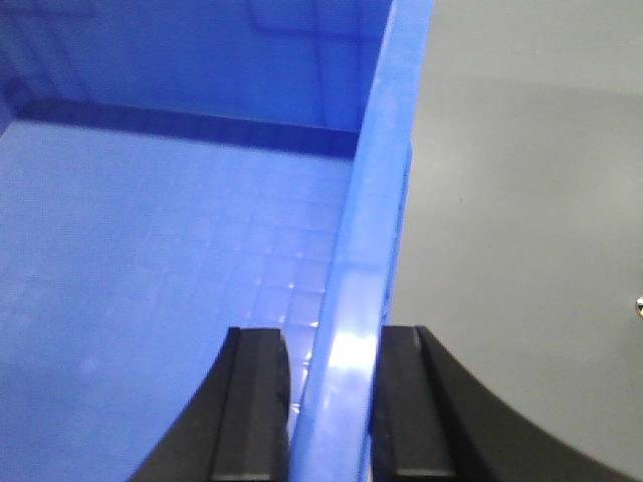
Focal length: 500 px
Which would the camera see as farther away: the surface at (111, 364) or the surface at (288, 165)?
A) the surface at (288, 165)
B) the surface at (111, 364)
A
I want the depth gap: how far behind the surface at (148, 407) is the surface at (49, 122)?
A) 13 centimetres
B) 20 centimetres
A
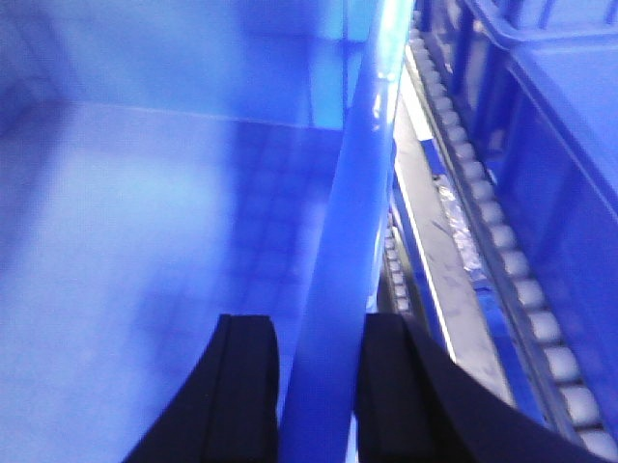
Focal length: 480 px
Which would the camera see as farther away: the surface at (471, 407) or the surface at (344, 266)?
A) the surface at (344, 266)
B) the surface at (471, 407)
A
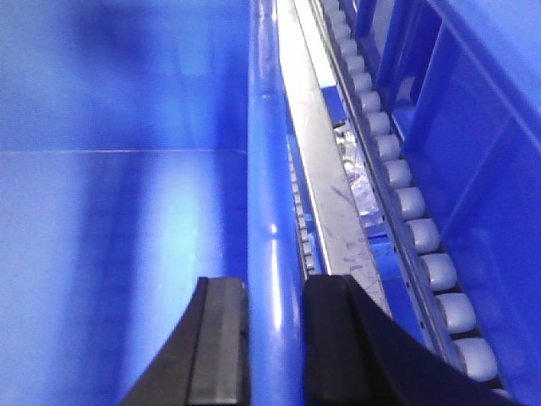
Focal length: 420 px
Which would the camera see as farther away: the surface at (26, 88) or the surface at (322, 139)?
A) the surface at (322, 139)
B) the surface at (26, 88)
A
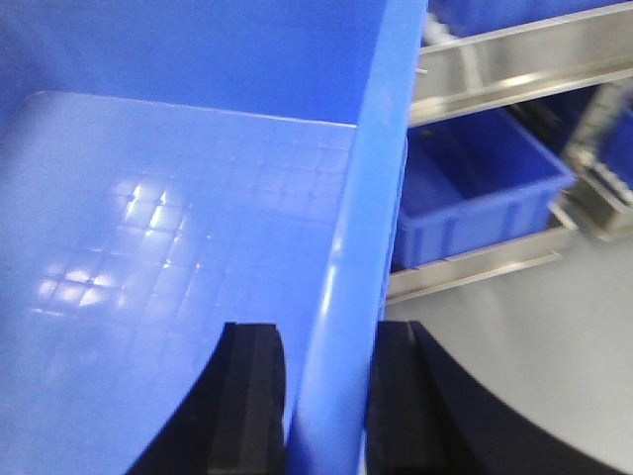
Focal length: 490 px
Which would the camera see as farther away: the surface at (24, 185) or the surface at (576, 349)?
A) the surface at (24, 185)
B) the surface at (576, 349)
B
